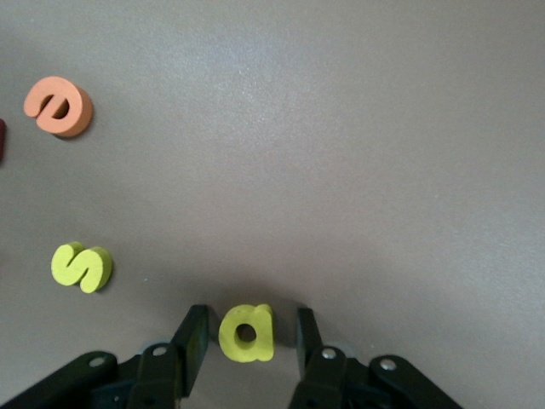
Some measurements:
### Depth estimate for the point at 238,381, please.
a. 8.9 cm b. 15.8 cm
b

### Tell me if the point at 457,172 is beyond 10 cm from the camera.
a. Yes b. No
a

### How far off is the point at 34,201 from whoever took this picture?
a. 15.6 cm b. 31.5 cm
a

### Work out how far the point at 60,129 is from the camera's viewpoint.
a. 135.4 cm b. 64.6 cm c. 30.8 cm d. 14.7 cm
d

